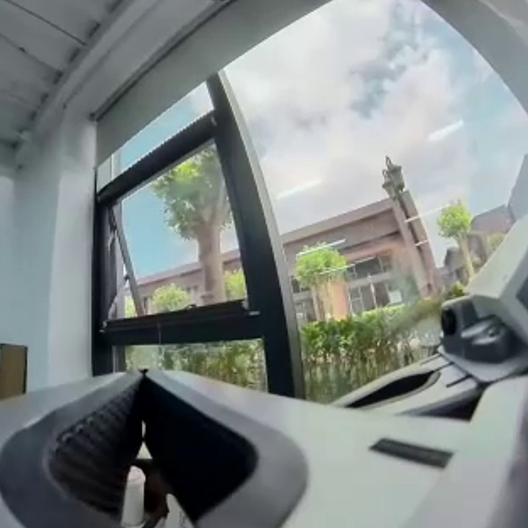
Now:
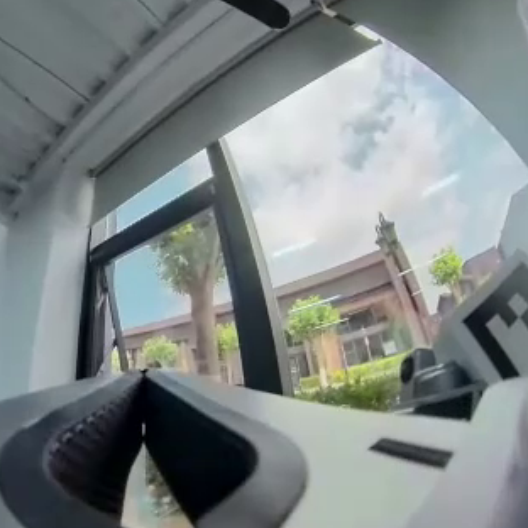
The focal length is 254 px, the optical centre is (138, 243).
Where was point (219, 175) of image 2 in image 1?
[220, 108]
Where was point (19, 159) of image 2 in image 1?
[19, 111]
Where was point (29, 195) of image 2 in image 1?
[32, 146]
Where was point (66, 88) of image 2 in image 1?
[61, 34]
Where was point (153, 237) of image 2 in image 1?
[157, 174]
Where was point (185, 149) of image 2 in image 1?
[185, 85]
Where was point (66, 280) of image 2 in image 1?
[76, 220]
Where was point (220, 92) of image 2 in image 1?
[218, 26]
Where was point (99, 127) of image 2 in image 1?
[97, 70]
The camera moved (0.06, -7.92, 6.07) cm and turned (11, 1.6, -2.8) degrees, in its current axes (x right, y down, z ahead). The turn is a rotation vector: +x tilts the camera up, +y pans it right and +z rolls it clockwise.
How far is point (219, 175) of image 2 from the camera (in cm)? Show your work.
In image 1: (220, 108)
Lens distortion: too large to triangulate
Estimated depth: about 102.1 cm
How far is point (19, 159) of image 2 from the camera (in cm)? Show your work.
In image 1: (19, 111)
Lens distortion: too large to triangulate
Estimated depth: about 211.7 cm
